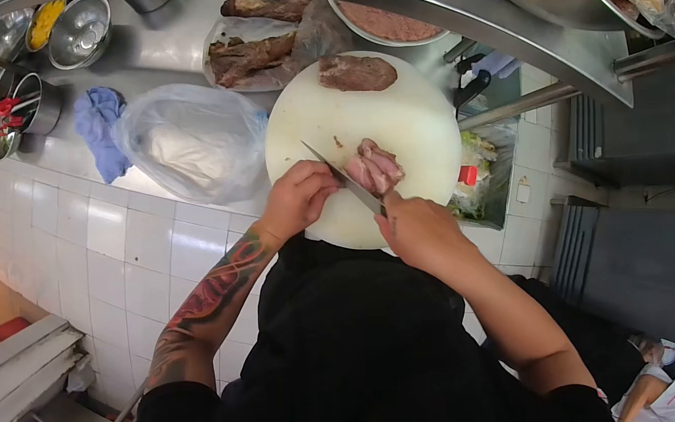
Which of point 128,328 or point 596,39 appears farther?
point 128,328

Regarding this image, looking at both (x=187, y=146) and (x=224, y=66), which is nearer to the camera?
(x=224, y=66)

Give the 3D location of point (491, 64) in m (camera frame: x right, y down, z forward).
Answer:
(0.306, -0.285, 0.510)

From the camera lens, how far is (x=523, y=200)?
5.269ft

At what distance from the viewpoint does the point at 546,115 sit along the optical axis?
1543 mm

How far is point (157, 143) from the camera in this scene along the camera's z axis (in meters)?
0.584

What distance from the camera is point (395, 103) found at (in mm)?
533

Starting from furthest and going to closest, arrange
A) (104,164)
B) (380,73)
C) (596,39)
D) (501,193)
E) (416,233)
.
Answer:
(501,193) > (104,164) > (380,73) > (416,233) > (596,39)

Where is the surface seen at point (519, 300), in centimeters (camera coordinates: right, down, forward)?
(22.1, 11.5, 32.3)

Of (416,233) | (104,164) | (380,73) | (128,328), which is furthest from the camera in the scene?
(128,328)

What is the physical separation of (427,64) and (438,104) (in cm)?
18.5

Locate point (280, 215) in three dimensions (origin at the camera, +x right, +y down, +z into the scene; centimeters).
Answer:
(-8.9, 0.7, 47.9)

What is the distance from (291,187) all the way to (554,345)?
0.440 meters

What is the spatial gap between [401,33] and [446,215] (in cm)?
41.2

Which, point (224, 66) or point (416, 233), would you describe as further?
point (224, 66)

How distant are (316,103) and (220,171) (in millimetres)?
258

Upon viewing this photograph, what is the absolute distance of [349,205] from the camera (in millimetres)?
533

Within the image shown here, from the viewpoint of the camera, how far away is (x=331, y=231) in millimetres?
549

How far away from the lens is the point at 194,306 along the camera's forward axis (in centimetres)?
41.3

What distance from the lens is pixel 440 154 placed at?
54.6cm

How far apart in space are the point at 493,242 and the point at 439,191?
1.254 m

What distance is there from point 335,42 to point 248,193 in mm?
352

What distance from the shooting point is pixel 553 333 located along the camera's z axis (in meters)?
0.306
